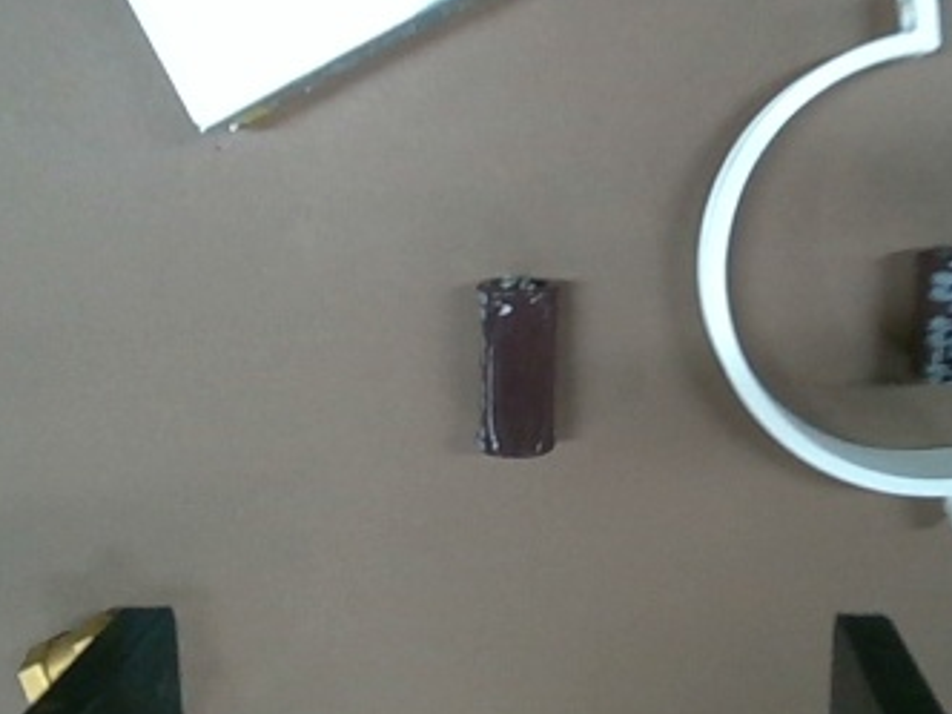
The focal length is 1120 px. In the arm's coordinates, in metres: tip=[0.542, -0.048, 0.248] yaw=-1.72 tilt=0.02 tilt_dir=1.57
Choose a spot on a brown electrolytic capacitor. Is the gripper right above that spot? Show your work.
Brown electrolytic capacitor: at (517, 305)
Spot straight below the gripper: (563, 356)
Offset right in the image ≈ -0.015 m
Offset up in the image ≈ 0.023 m
Image right, in the arm's axes = (cos(yaw), sin(yaw)) = (cos(-1.72), sin(-1.72)) = (-0.149, -0.989)
Image up, in the arm's axes = (-sin(yaw), cos(yaw)) = (0.989, -0.149)
Move = offset right * image right + offset up * image up = -0.015 * (-0.149, -0.989) + 0.023 * (0.989, -0.149) = (0.025, 0.011) m
Target = tip + move = (0.542, -0.048) + (0.025, 0.011) = (0.567, -0.037) m
Length of the move = sqrt(0.025^2 + 0.011^2) = 0.027 m
Lined up (within 0.02 m)? 0.027 >= 0.02, so no
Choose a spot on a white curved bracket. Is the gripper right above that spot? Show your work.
White curved bracket: at (939, 471)
Spot straight below the gripper: (563, 356)
Offset right in the image ≈ 0.138 m
Offset up in the image ≈ -0.042 m
Image right, in the arm's axes = (cos(yaw), sin(yaw)) = (cos(-1.72), sin(-1.72)) = (-0.149, -0.989)
Image up, in the arm's axes = (-sin(yaw), cos(yaw)) = (0.989, -0.149)
Move = offset right * image right + offset up * image up = 0.138 * (-0.149, -0.989) + (-0.042) * (0.989, -0.149) = (-0.062, -0.130) m
Target = tip + move = (0.542, -0.048) + (-0.062, -0.130) = (0.480, -0.178) m
Length of the move = sqrt((-0.062)^2 + (-0.130)^2) = 0.144 m
Lined up (within 0.02 m)? 0.144 >= 0.02, so no
